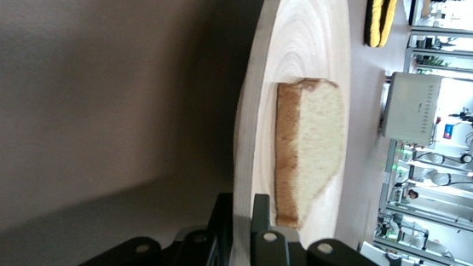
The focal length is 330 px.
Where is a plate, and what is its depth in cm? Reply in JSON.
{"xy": [303, 21], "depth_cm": 27.2}
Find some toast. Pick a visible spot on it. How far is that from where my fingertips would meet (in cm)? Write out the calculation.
Where the fingertips would meet: pixel (242, 225), depth ≈ 16.4 cm
Toast: pixel (316, 149), depth ≈ 28.7 cm
Ahead = object depth - fingertip depth = 28.7 - 16.4 = 12.3 cm
Right of the fingertips ≈ 5.6 cm
Down from the fingertips ≈ -2.0 cm
Total distance = √(ahead² + right² + down²) = √(12.3² + 5.6² + (-2.0)²) = 13.7 cm
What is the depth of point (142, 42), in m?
0.16
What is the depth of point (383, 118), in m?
1.24
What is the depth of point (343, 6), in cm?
32.8
